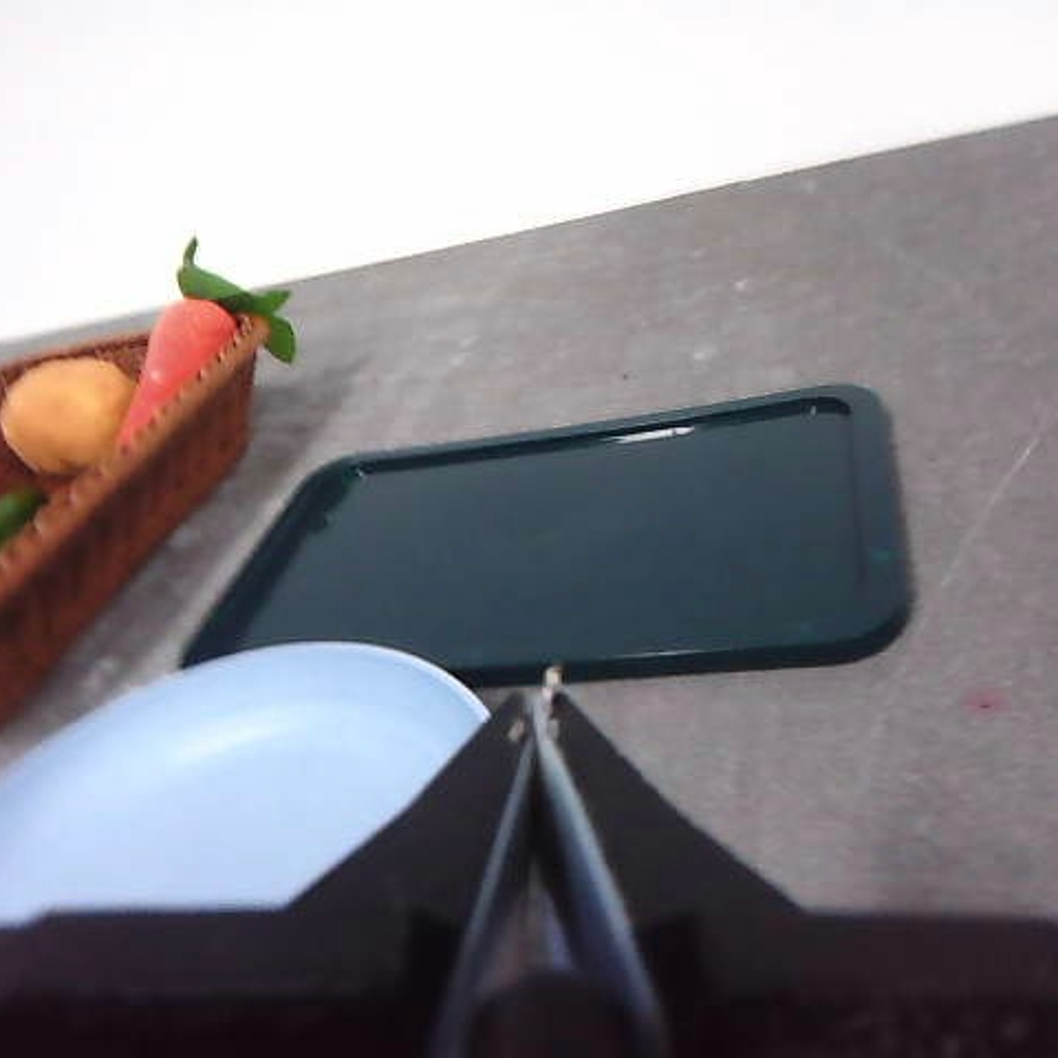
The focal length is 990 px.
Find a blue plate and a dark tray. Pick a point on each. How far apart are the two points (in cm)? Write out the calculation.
Blue plate: pixel (217, 787), depth: about 31.7 cm
Dark tray: pixel (721, 534), depth: about 36.2 cm
Offset across the image: about 18.7 cm
Depth offset = 36.2 - 31.7 = 4.5 cm
Total distance = sqrt(offset across the image^2 + depth offset^2) = sqrt(18.7^2 + 4.5^2) = 19.2 cm
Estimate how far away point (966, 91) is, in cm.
64.7
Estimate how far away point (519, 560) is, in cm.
38.6
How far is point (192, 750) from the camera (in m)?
0.327
